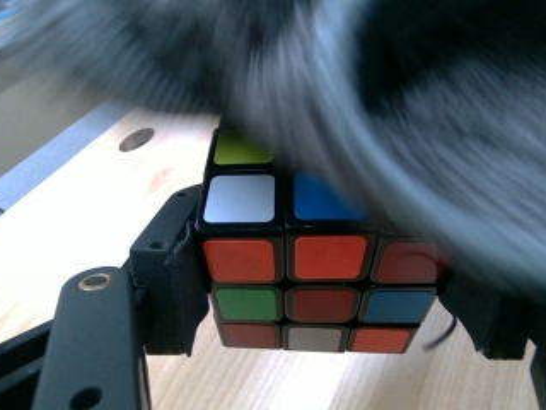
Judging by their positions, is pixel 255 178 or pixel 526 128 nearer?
pixel 526 128

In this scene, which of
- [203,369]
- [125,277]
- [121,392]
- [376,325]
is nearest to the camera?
[121,392]

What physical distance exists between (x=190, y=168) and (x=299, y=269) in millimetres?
315

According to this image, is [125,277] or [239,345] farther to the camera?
[239,345]

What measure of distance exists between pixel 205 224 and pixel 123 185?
1.159ft

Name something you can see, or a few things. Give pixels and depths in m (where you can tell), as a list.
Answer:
- grey fuzzy cloth (466,146)
- puzzle cube (307,257): 0.085 m

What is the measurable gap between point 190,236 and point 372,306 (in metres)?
0.050

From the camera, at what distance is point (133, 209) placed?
362 millimetres

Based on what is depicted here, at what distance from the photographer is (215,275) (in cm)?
9.0

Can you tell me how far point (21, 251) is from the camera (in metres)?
0.371

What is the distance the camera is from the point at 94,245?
13.39 inches

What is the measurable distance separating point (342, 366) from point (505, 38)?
171 mm

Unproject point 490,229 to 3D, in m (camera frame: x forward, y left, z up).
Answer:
(0.064, -0.038, -0.004)

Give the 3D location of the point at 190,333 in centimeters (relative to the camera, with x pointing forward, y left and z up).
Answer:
(8.4, 1.9, -2.9)

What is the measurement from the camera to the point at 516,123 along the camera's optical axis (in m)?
0.067

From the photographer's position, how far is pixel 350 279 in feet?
0.293

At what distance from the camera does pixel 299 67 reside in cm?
7.4

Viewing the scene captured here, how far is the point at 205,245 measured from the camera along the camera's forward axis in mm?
84
